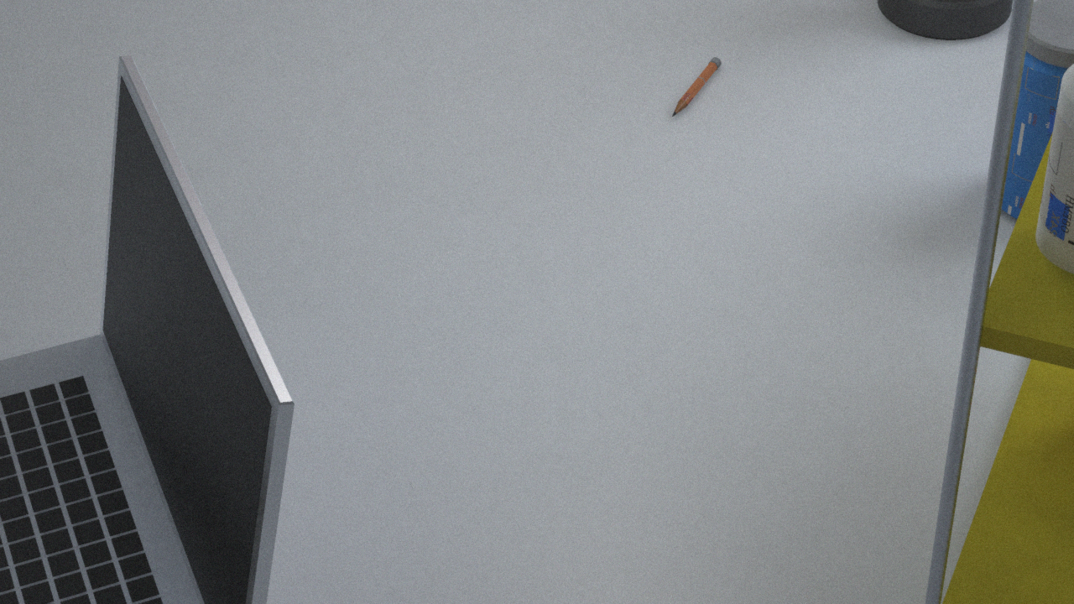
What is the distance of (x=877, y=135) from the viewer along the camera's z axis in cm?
151.1

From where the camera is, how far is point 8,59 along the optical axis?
1622mm

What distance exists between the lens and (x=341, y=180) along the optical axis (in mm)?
1481

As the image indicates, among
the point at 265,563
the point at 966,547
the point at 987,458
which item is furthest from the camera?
the point at 987,458

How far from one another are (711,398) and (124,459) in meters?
0.37

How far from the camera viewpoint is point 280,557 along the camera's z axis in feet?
3.89

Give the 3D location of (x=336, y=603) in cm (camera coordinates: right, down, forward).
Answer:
(-11.6, 17.4, 115.7)

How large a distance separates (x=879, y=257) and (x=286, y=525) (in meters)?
0.46

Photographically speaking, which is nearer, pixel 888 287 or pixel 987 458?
pixel 987 458

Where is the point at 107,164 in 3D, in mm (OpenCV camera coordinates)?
(-322, -104, 1505)

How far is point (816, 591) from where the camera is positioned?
1.16 m

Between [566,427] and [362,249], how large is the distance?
0.24 metres

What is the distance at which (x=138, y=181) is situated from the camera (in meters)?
1.19

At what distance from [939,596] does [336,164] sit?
2.028 feet

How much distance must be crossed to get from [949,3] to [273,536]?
816 mm

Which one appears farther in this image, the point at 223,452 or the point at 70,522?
the point at 70,522

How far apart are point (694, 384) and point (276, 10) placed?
0.57 m

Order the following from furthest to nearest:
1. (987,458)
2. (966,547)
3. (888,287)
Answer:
(888,287), (987,458), (966,547)

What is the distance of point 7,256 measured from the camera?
1419 mm

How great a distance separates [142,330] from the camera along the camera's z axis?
121.7 cm

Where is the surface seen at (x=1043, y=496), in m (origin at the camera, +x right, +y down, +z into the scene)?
(0.302, 0.116, 1.194)

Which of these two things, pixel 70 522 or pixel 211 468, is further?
pixel 70 522

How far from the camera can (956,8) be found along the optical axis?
5.216 feet
